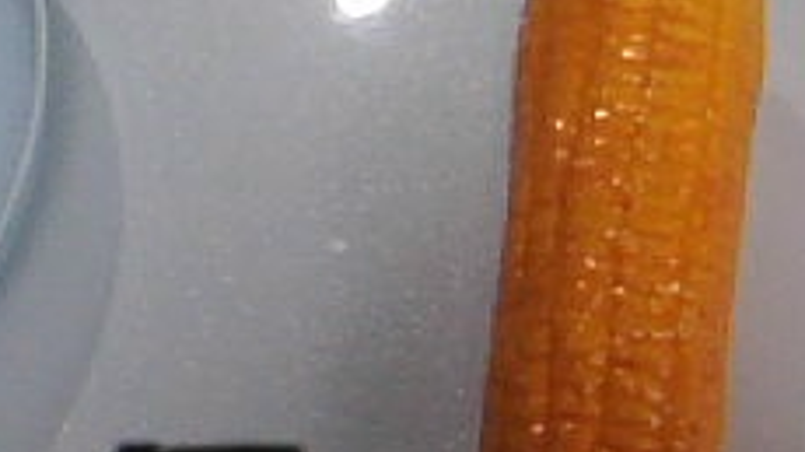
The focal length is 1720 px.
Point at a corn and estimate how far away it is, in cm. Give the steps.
Pixel: (645, 5)
Opposite edges: (503, 287), (730, 308)
Size in the image = √((730 - 503)² + (308 - 287)²) = 228 px
Real size ≈ 3.7 cm
Distance from the camera = focal length × real size / size in the image = 1720 × 3.7 / 228 = 27.9 cm
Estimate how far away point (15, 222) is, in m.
0.33
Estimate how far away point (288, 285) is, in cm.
32.6
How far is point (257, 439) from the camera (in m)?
0.31
